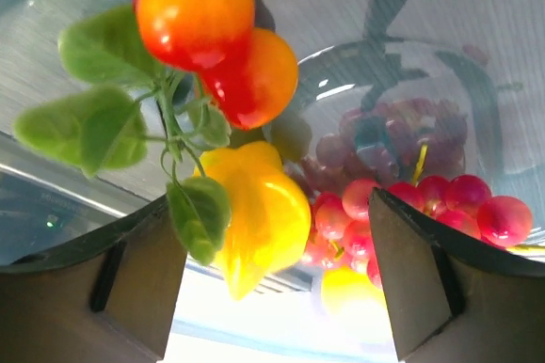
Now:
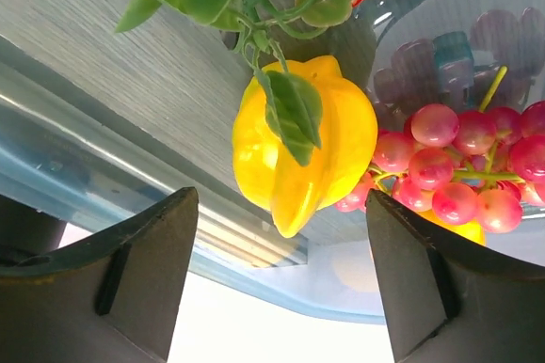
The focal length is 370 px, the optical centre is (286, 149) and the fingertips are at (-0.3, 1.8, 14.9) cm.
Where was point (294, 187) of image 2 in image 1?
[227, 263]
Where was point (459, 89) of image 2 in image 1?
[385, 166]
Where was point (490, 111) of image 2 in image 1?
[422, 180]
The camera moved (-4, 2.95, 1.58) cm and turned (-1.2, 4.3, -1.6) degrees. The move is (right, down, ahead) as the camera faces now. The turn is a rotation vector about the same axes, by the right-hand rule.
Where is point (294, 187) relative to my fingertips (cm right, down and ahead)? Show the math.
In image 1: (227, 263)
Lens distortion: small
Corrected for the turn = (227, 263) rotated by (1.2, -4.3, 1.6) degrees = (195, 254)
Shift in x = 195 - 294 = -99 px
Pixels from centre = 195 - 286 = -91 px
Depth = (focal length * move right - pixels from centre * move ahead) / shift = (370 * (-4) - (-91) * 1.58) / (-99) = (-1480 - (-143.78)) / (-99) = -1336.22 / (-99) = 13.5 cm
Right of the camera = (x - centre x) * depth / focal length = (294 - 286) * 13.5 / 370 = 0.3 cm
Down from the camera = (y - centre y) * depth / focal length = (187 - 149) * 13.5 / 370 = 1.4 cm
Offset = (right, down, depth) - fingertips = (0.3, 1.4, 13.5) - (-0.3, 1.8, 14.9) = (0.6, -0.4, -1.4) cm
Between the fingers? maybe
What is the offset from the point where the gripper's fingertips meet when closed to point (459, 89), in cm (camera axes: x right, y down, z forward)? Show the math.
In image 1: (385, 166)
Lens distortion: small
Corrected for the turn = (385, 166) rotated by (1.2, -4.3, 1.6) degrees = (355, 160)
Shift in x = 355 - 459 = -104 px
Pixels from centre = 355 - 286 = 69 px
Depth = (focal length * move right - pixels from centre * move ahead) / shift = (370 * (-4) - 69 * 1.58) / (-104) = (-1480 - 109.02) / (-104) = -1589.02 / (-104) = 15.3 cm
Right of the camera = (x - centre x) * depth / focal length = (459 - 286) * 15.3 / 370 = 7.2 cm
Down from the camera = (y - centre y) * depth / focal length = (89 - 149) * 15.3 / 370 = -2.5 cm
Offset = (right, down, depth) - fingertips = (7.2, -2.5, 15.3) - (-0.3, 1.8, 14.9) = (7.5, -4.3, 0.4) cm
Between the fingers? no
